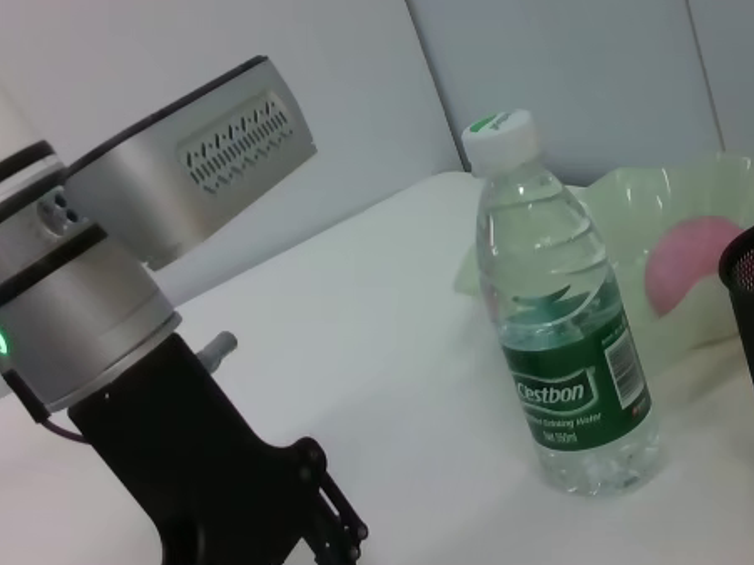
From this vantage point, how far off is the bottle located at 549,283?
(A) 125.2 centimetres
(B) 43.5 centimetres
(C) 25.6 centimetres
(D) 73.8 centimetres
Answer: B
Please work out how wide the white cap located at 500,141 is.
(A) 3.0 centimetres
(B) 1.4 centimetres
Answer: A
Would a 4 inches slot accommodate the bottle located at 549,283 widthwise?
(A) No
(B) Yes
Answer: B
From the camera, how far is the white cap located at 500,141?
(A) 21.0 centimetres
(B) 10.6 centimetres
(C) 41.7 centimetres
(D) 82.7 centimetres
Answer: C
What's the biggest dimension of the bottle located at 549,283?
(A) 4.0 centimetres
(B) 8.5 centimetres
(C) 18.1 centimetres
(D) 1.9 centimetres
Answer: C
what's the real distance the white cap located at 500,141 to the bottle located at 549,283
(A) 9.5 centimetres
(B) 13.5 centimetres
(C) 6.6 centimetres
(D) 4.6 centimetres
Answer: C
